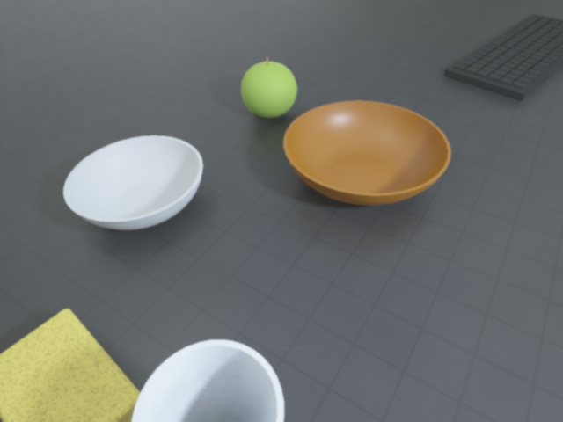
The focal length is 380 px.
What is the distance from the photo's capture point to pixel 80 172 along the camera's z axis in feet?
1.404

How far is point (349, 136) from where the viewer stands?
507mm

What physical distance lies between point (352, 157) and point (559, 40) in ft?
1.744

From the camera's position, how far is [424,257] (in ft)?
1.234

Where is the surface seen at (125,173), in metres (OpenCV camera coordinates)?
(-0.189, -0.045, 0.464)

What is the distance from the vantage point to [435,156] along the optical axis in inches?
17.38

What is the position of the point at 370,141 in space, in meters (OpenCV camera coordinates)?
(0.117, -0.092, 0.502)

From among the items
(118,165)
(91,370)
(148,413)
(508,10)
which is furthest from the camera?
(508,10)

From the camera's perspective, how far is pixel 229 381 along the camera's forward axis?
232 millimetres

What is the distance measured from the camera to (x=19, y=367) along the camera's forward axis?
278 millimetres

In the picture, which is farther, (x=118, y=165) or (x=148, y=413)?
(x=118, y=165)

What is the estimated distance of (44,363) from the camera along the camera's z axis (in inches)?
11.00

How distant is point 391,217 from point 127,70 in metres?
0.561

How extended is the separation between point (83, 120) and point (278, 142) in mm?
306

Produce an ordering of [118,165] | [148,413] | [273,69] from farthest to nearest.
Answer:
[273,69] > [118,165] > [148,413]

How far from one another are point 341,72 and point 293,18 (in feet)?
0.982

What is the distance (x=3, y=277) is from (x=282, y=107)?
0.382 meters

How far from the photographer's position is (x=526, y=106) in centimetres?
57.1

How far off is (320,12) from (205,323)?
0.815 m

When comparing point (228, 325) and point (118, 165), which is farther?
point (118, 165)

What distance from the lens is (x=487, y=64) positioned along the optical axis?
64.5cm

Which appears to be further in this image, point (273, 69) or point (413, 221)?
point (273, 69)

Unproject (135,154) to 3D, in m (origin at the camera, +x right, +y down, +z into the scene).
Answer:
(-0.179, -0.069, 0.468)
